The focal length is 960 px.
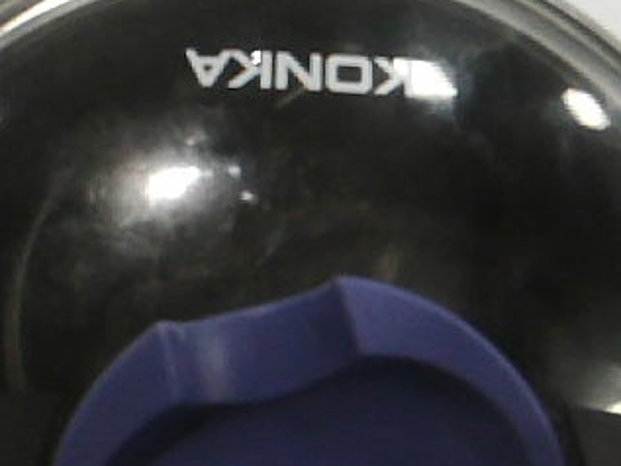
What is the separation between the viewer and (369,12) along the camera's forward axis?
158 millimetres

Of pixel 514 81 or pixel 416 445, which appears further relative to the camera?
pixel 514 81

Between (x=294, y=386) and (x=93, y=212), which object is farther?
(x=93, y=212)

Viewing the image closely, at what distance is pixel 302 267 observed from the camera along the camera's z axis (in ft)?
0.51

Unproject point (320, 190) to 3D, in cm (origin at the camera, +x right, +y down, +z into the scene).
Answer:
(0.2, -0.7, 15.6)

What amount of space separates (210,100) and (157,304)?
1.33 inches

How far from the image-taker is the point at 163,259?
15.4 cm

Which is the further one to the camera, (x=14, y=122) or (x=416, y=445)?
(x=14, y=122)

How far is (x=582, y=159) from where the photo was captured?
0.527 feet

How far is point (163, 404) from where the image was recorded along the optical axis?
92mm

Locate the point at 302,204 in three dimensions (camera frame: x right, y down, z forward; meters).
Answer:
(-0.001, -0.005, 0.156)

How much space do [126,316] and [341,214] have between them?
0.125ft

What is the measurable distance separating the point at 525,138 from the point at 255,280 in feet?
0.17

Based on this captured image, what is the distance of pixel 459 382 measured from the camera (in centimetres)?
9.5

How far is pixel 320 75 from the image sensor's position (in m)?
0.16

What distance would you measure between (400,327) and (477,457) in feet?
0.05

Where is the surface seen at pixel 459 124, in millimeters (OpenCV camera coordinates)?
(24, -18, 159)

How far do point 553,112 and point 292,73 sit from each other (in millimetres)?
44

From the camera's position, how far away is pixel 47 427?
10.3 centimetres

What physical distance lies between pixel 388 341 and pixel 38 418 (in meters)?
0.04

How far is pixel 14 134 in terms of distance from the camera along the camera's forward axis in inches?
6.08
